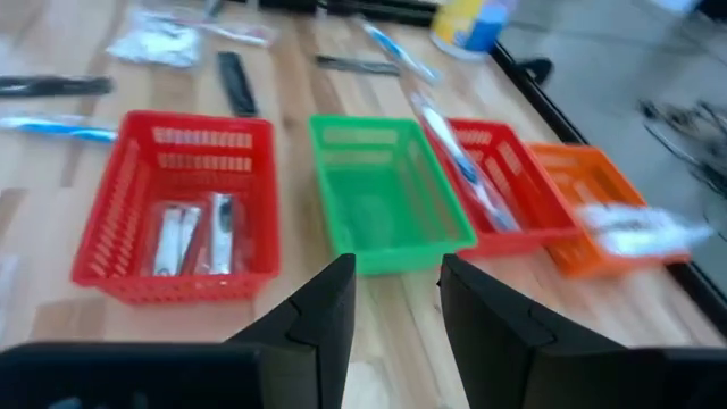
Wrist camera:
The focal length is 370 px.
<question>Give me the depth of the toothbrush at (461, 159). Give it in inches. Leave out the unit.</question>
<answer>14.5</answer>
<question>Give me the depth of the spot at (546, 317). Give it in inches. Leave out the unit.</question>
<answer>2.6</answer>
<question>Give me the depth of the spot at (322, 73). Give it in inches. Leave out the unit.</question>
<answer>19.3</answer>
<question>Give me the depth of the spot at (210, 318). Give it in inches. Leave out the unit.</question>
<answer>10.1</answer>
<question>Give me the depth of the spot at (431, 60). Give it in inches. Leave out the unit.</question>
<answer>23.4</answer>
